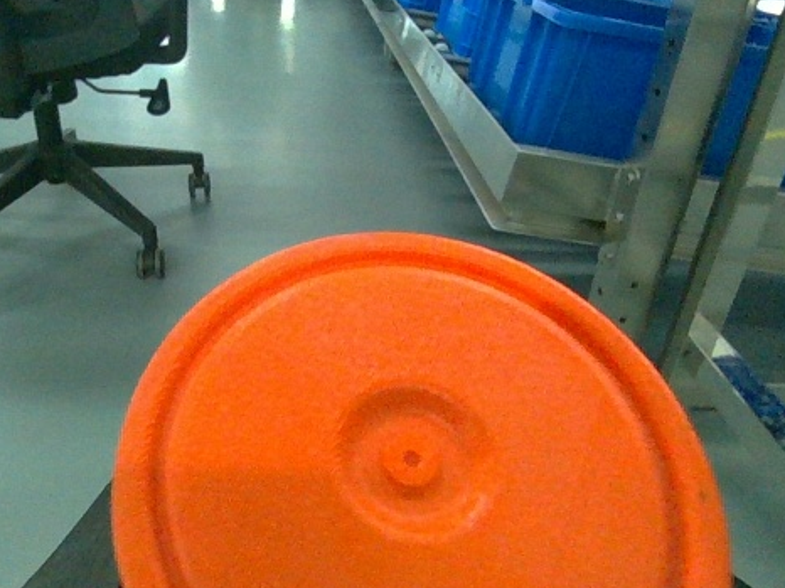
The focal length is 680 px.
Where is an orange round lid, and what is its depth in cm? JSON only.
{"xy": [395, 454], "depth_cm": 6.6}
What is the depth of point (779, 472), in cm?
65.1
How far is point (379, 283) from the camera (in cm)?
6.7
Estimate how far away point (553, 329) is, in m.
0.07
